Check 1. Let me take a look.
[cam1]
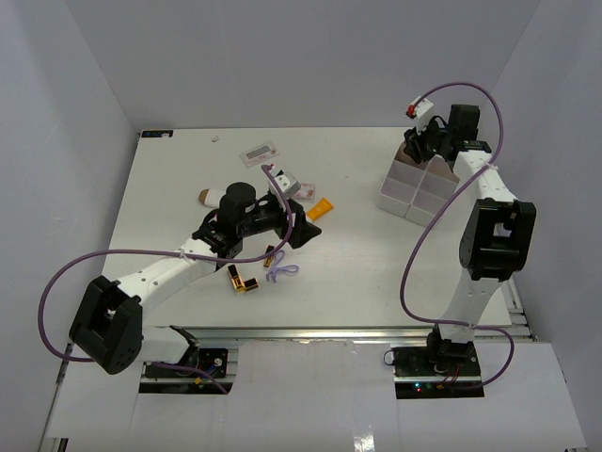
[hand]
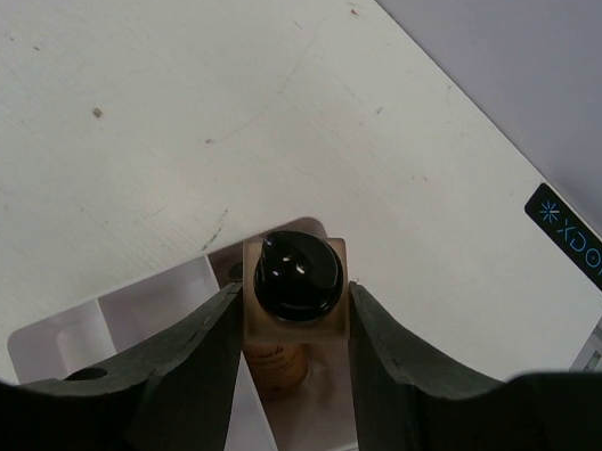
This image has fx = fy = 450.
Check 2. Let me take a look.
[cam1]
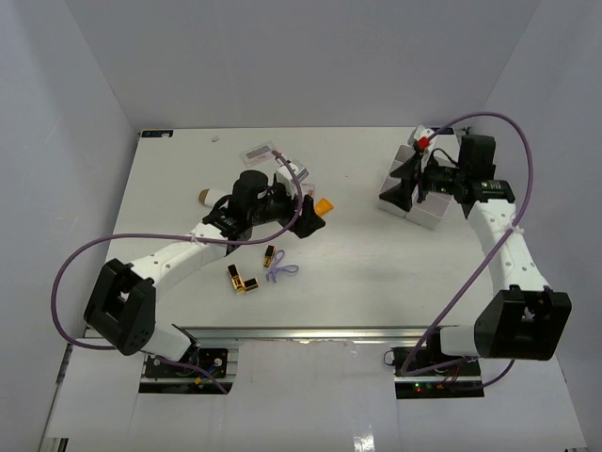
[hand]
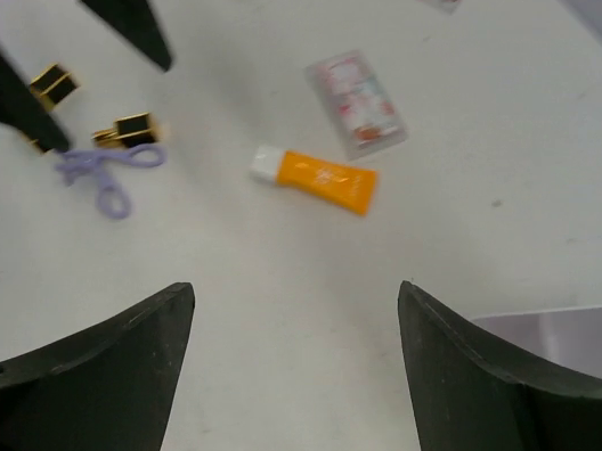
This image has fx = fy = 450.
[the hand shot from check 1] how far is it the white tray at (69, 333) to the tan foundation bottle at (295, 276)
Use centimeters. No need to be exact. 21 cm
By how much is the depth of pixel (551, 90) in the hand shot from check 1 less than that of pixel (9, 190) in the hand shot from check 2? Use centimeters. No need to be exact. 14 cm
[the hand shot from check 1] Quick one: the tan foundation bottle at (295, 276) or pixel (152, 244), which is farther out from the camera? Pixel (152, 244)
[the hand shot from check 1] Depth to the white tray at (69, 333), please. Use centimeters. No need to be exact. 27 cm
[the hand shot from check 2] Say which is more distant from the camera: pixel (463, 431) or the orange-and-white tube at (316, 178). The orange-and-white tube at (316, 178)
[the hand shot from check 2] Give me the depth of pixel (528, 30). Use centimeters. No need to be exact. 47 cm
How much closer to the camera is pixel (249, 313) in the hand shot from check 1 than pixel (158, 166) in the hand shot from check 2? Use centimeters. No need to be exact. 32 cm
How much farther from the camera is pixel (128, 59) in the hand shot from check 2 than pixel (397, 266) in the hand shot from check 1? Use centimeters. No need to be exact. 18 cm
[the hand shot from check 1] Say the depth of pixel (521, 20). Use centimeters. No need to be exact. 29 cm
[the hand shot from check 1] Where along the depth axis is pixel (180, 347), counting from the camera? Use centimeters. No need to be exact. 9 cm
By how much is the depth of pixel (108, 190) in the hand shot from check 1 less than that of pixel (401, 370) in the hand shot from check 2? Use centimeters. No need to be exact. 6 cm
